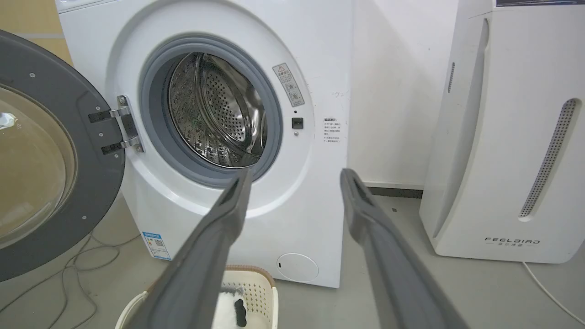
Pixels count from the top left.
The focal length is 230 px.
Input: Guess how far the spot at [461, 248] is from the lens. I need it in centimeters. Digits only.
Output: 65
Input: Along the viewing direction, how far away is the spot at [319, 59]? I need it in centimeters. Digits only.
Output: 37
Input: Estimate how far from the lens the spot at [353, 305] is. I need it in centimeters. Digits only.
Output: 58
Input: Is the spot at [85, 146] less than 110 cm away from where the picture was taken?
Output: yes
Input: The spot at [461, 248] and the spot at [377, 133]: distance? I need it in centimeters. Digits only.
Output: 47
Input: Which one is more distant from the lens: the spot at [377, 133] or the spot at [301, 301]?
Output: spot at [377, 133]
